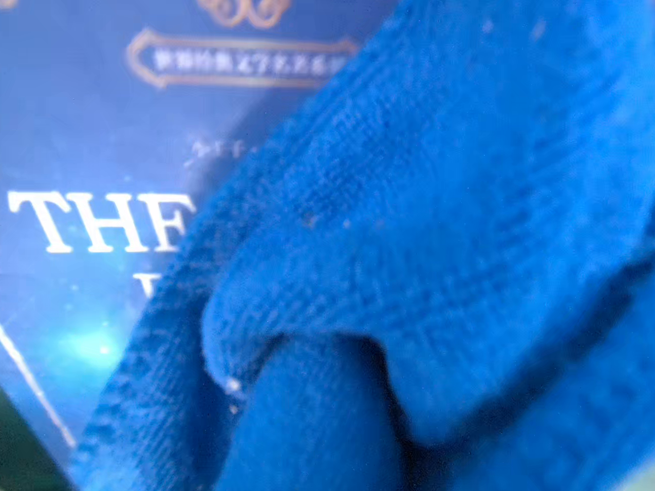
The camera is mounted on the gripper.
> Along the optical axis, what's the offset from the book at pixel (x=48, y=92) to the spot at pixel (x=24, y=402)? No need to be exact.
The gap is 5 cm.
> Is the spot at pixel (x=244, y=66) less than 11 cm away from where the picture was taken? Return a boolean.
True
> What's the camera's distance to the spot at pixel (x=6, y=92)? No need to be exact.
Close to 7 cm.
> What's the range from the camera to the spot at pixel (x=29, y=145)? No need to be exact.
That's 7 cm.
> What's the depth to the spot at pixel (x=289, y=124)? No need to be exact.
Estimated at 6 cm.
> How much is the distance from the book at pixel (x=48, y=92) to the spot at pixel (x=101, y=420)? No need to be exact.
6 cm
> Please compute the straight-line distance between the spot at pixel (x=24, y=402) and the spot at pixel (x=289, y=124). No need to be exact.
Estimated: 11 cm.
